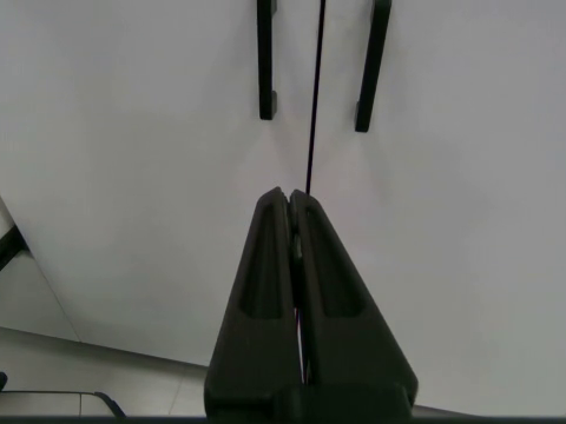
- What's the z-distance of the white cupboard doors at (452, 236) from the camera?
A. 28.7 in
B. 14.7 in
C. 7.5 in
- B
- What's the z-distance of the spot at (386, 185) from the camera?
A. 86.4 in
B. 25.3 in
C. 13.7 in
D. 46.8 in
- C
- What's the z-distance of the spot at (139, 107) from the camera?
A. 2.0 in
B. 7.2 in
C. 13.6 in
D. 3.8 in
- C
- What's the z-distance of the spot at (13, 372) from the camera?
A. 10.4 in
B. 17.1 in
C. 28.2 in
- C
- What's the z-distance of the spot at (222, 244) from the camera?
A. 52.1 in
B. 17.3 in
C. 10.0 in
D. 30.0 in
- B
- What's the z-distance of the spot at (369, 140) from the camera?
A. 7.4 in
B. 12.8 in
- B
